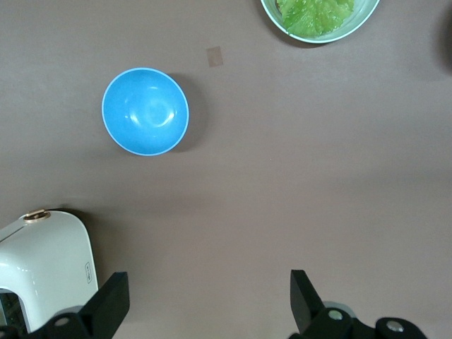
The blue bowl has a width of 14 centimetres.
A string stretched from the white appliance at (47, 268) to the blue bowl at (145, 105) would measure 30 centimetres.
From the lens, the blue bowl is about 47 centimetres away.
